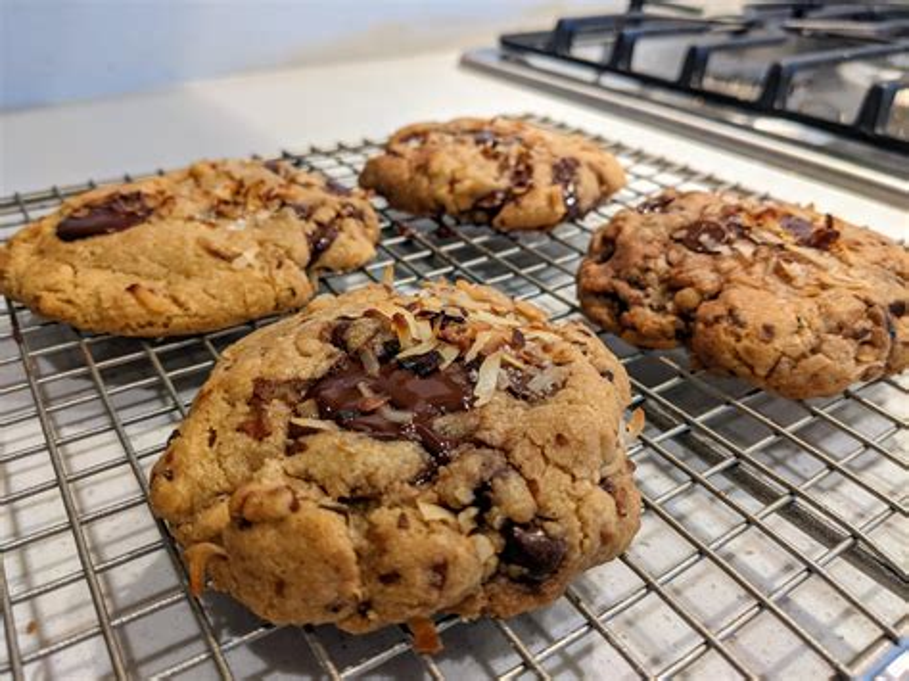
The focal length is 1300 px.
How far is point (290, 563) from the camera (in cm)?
23.8
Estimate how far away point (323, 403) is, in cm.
26.1
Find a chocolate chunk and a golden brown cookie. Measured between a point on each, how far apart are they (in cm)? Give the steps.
Chocolate chunk: at (401, 401), depth ≈ 25.9 cm
Golden brown cookie: at (401, 459), depth ≈ 25.0 cm
Offset in the image plane ≈ 1.1 cm
Depth offset = 25.9 - 25.0 = 0.9 cm
Straight-line distance = √(offset in the image plane² + depth offset²) = √(1.1² + 0.9²) = 1.4 cm
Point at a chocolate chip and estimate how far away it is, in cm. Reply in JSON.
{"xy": [104, 217], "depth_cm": 34.3}
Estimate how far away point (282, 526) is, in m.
0.24
